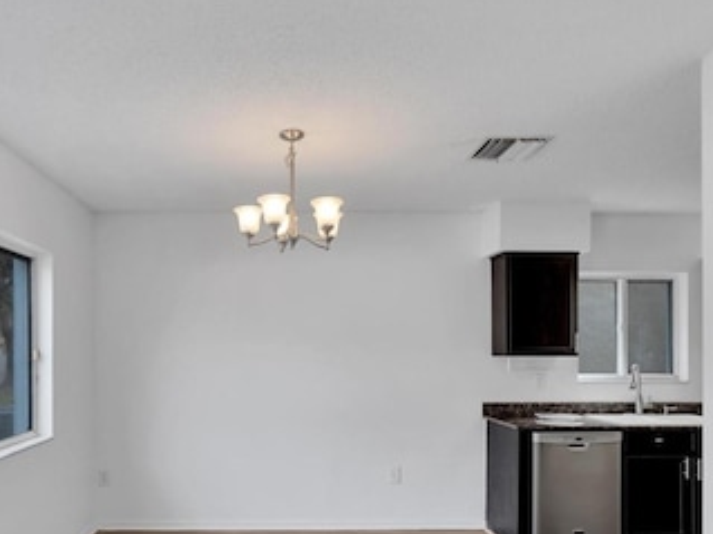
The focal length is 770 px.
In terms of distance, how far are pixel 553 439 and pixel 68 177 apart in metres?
3.55

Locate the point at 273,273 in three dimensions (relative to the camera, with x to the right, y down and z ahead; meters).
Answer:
(-0.64, 0.06, 5.86)

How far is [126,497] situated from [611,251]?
13.9 feet

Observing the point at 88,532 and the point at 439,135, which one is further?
the point at 88,532

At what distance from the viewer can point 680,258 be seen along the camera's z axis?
632 centimetres

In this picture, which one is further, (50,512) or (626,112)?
(50,512)

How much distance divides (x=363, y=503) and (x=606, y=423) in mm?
1848

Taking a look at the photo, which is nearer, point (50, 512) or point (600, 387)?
point (50, 512)

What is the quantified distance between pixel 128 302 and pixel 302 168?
206cm

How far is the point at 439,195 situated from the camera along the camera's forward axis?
5.41 m

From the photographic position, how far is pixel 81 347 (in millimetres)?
5358

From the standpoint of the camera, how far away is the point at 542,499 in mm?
5100

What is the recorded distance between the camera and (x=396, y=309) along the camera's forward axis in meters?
5.92

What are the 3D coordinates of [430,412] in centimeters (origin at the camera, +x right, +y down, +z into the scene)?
(56, 112, 587)

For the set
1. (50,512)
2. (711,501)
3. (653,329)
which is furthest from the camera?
(653,329)

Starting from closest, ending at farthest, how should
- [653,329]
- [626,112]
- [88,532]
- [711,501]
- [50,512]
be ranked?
[711,501] < [626,112] < [50,512] < [88,532] < [653,329]

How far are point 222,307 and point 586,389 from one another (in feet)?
9.49

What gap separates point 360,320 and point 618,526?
2.28 meters

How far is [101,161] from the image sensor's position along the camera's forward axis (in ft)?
14.0

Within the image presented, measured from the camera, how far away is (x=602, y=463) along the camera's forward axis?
5.20 m

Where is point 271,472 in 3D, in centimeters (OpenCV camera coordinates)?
(-65, 157, 570)

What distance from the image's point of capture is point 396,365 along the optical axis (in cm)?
588

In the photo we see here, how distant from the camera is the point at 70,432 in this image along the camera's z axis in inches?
197
